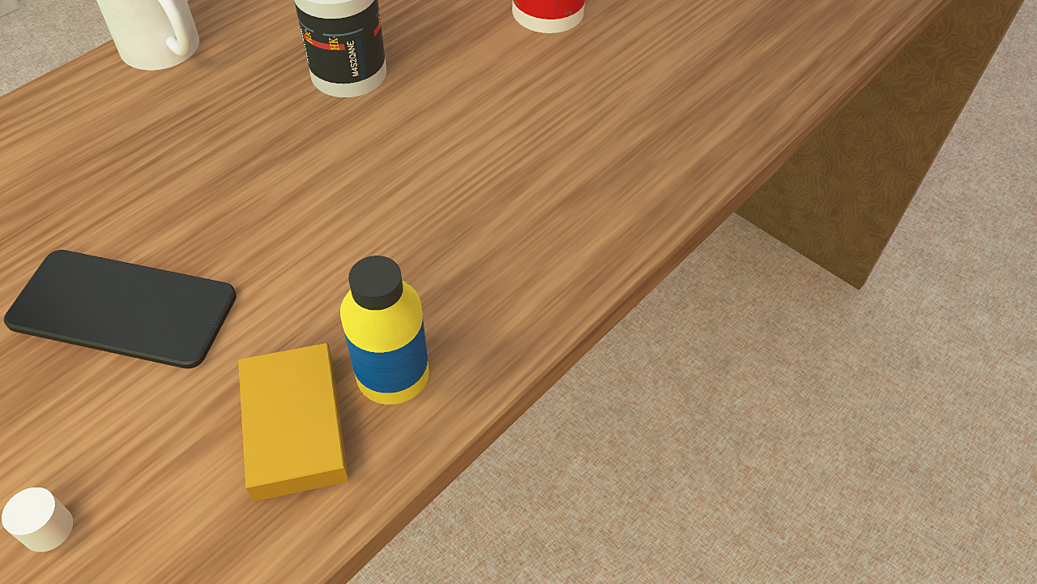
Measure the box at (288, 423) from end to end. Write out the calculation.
Physical size ≈ 9.3 cm
Opposite edges: (279, 352), (298, 492)
Size in pixels = sqrt((298 - 279)^2 + (492 - 352)^2) = 141 px
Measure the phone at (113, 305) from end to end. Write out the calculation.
Physical size ≈ 14.5 cm
Opposite edges: (25, 287), (219, 328)
Size in pixels = sqrt((219 - 25)^2 + (328 - 287)^2) = 198 px
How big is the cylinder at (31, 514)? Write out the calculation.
Physical size ≈ 3.8 cm
Opposite edges: (13, 496), (61, 544)
Size in pixels = sqrt((61 - 13)^2 + (544 - 496)^2) = 68 px
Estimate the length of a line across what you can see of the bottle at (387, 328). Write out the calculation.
Physical size ≈ 4.6 cm
Opposite edges: (345, 335), (423, 324)
Size in pixels = sqrt((423 - 345)^2 + (335 - 324)^2) = 79 px
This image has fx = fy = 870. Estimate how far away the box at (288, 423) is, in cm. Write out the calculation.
Distance = focal length * physical size / size in pixels = 870 * 9.3 / 141 = 57.4 cm
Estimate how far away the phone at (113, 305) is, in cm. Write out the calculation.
Distance = focal length * physical size / size in pixels = 870 * 14.5 / 198 = 63.7 cm
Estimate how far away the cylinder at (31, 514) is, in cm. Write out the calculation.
Distance = focal length * physical size / size in pixels = 870 * 3.8 / 68 = 48.6 cm
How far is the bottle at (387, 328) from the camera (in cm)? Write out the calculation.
Distance = focal length * physical size / size in pixels = 870 * 4.6 / 79 = 50.7 cm
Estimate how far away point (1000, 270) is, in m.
1.722
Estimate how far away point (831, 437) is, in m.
1.495
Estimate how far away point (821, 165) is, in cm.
156.6
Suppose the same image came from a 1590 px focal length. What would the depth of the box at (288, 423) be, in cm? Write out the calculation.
Distance = focal length * physical size / size in pixels = 1590 * 9.3 / 141 = 104.9 cm
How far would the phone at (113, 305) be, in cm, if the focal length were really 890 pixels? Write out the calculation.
Distance = focal length * physical size / size in pixels = 890 * 14.5 / 198 = 65.2 cm
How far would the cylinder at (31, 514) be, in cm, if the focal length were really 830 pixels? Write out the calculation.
Distance = focal length * physical size / size in pixels = 830 * 3.8 / 68 = 46.4 cm
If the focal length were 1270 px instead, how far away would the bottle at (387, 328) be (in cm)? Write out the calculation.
Distance = focal length * physical size / size in pixels = 1270 * 4.6 / 79 = 73.9 cm
